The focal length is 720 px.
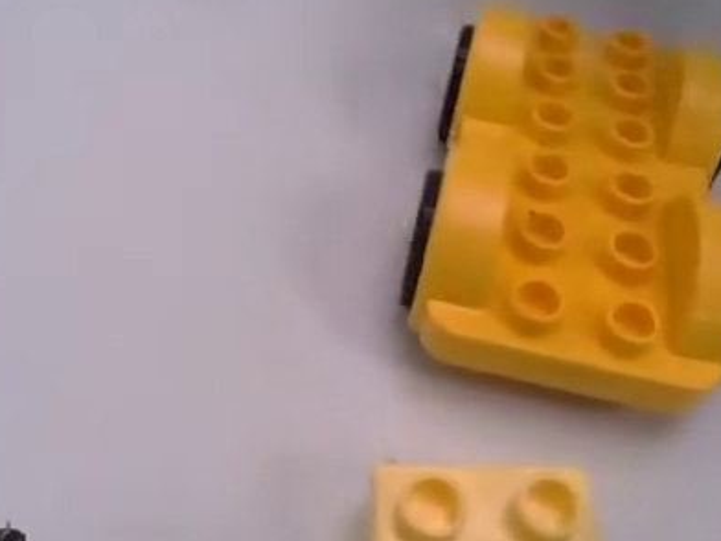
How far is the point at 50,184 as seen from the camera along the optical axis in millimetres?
157

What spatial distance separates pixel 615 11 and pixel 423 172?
97 millimetres

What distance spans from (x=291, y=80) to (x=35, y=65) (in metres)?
0.063

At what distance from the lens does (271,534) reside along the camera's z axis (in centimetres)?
11.5

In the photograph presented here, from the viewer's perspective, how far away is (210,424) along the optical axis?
0.412ft

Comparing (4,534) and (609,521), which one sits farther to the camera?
(609,521)

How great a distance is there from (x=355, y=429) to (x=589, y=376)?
4.2cm

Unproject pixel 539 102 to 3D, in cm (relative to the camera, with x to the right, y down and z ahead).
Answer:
(3.7, -3.5, 15.1)

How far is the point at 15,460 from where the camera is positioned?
0.390 ft

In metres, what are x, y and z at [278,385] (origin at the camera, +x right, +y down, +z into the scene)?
(-0.015, 0.021, 0.132)

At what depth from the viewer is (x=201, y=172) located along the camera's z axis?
0.535 feet

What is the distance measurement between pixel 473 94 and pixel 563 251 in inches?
1.66

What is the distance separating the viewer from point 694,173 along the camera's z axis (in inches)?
5.80

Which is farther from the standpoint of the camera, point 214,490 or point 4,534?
point 214,490

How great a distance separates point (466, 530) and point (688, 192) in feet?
0.285

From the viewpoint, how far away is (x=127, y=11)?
0.197 meters

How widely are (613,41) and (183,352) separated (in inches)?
4.68

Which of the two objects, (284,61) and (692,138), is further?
(284,61)

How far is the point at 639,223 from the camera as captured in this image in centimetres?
13.6

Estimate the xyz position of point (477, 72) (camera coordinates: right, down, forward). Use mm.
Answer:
(24, -41, 151)

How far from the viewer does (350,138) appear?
6.85 inches

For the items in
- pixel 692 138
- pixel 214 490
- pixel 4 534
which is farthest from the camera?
pixel 692 138

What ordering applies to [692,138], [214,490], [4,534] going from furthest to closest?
[692,138] → [214,490] → [4,534]
